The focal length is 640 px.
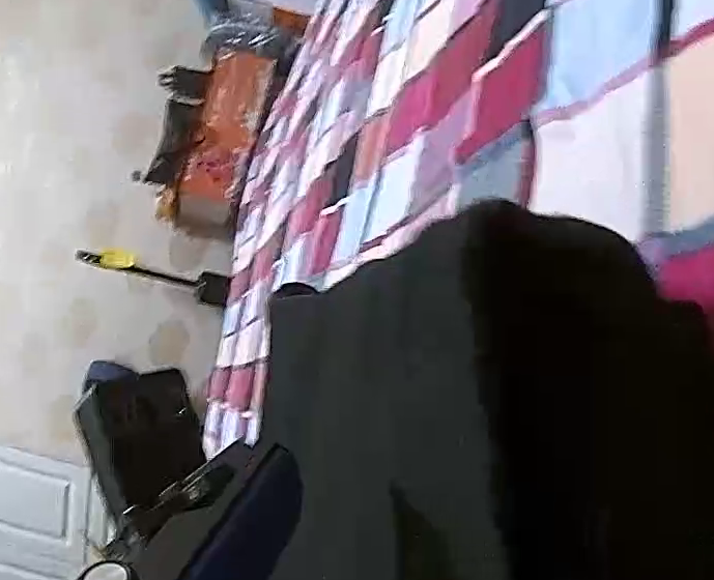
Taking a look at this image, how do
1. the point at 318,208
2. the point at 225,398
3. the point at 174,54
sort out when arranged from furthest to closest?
the point at 174,54 > the point at 225,398 > the point at 318,208

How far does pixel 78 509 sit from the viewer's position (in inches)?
73.39

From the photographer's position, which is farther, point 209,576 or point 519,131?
point 519,131

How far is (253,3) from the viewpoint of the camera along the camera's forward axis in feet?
6.688

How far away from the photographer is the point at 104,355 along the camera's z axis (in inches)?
86.29

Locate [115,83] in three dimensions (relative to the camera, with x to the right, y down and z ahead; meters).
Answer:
(-0.970, -0.758, 2.253)

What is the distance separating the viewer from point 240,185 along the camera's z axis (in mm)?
2054

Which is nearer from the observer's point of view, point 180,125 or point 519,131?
point 519,131

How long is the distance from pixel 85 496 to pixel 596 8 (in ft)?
6.867

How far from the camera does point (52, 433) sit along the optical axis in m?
2.088

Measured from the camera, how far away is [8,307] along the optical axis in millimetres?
2098

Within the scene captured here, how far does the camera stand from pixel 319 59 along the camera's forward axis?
0.978 meters

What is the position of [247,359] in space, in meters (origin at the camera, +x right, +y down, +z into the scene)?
(-0.153, 0.094, 0.863)

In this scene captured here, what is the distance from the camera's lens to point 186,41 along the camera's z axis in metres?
2.306

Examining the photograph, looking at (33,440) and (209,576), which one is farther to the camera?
(33,440)

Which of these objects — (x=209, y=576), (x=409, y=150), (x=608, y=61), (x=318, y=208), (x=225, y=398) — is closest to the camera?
(x=209, y=576)

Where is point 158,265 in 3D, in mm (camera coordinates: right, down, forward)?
(-743, -83, 2281)

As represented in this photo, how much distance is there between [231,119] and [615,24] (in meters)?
1.994

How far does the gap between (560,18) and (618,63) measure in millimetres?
62

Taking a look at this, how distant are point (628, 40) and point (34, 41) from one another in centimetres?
258.2

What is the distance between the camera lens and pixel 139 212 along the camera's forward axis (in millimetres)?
2272

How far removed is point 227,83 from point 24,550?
168.7cm

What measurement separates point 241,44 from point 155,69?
1.358ft
